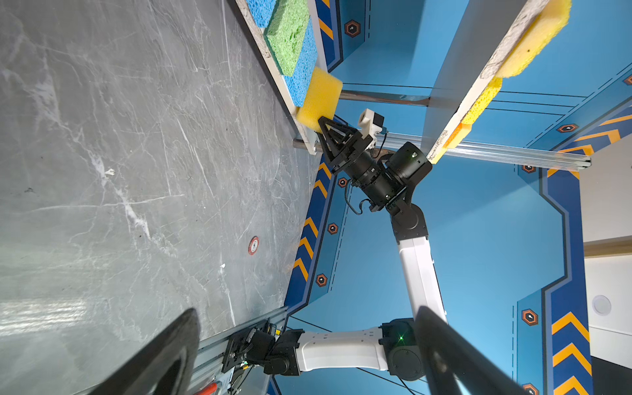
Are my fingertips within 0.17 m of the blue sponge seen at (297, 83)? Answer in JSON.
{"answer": false}
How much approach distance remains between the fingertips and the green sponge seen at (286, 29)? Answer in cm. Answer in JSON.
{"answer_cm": 31.2}
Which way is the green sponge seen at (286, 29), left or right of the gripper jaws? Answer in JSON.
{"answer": "left"}
